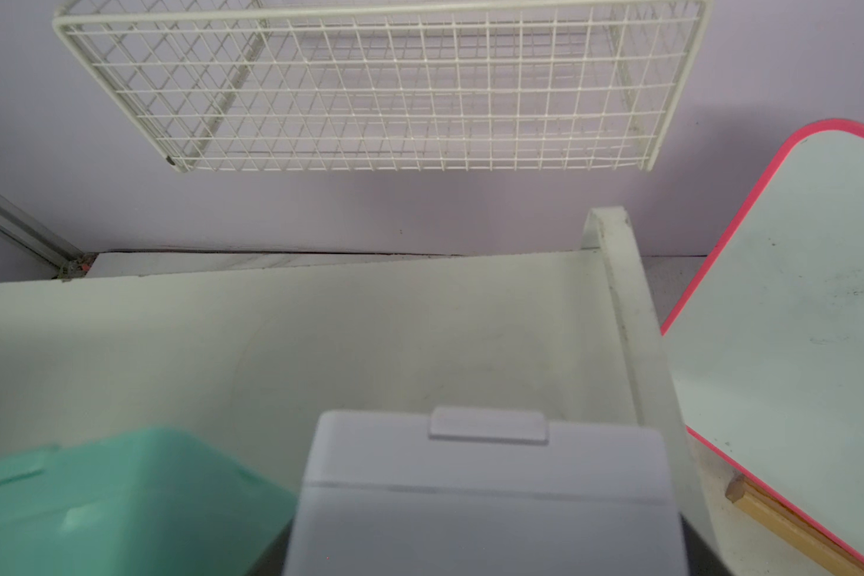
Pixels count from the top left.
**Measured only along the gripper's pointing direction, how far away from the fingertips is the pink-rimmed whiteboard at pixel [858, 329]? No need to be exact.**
16 centimeters

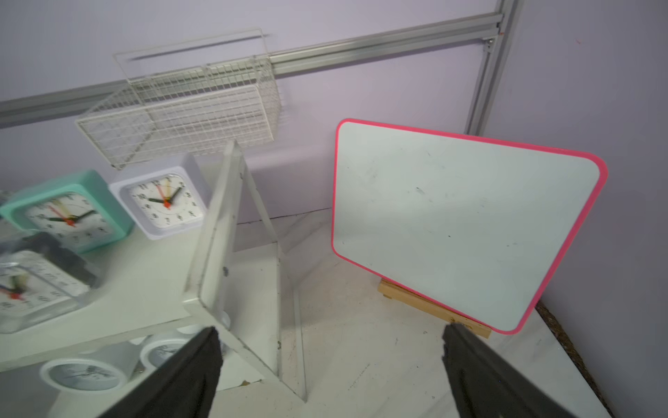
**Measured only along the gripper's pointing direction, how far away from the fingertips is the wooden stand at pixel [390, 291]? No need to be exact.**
27 centimeters

